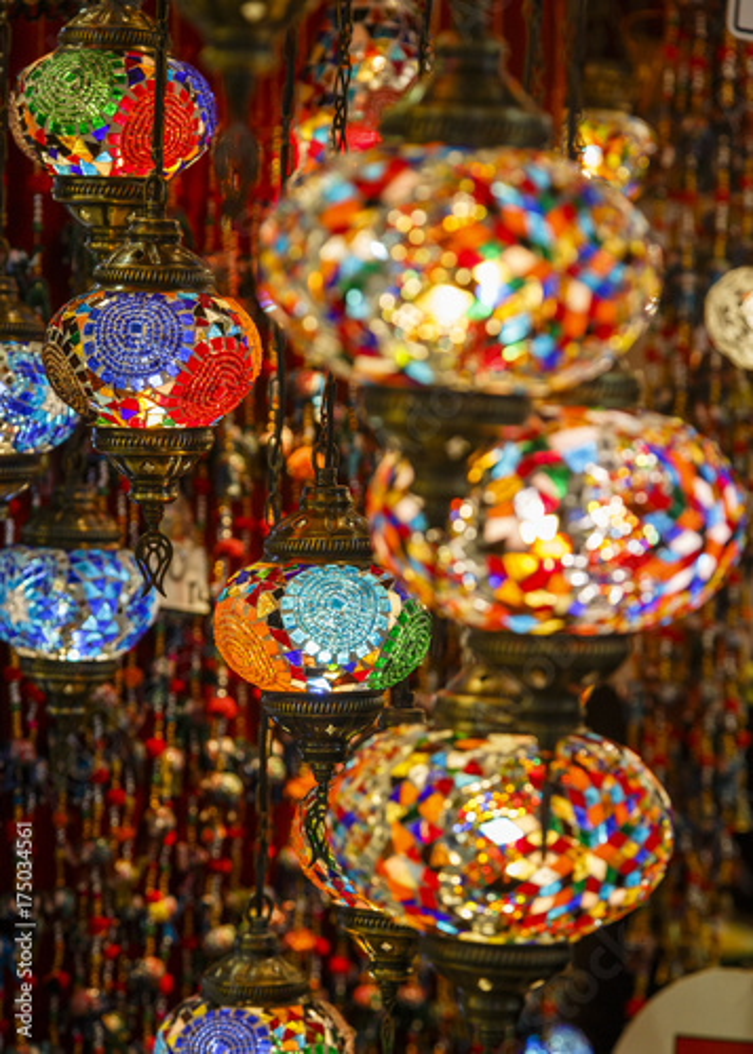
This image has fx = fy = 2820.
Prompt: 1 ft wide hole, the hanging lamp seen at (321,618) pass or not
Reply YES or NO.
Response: YES.

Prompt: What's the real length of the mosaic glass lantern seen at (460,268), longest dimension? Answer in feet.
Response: 0.6 ft.

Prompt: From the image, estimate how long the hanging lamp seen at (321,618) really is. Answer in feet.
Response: 0.8 ft.

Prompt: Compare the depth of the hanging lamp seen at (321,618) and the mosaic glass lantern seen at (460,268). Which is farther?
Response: The hanging lamp.

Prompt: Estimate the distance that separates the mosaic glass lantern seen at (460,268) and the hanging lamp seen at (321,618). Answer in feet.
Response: 1.6 ft.

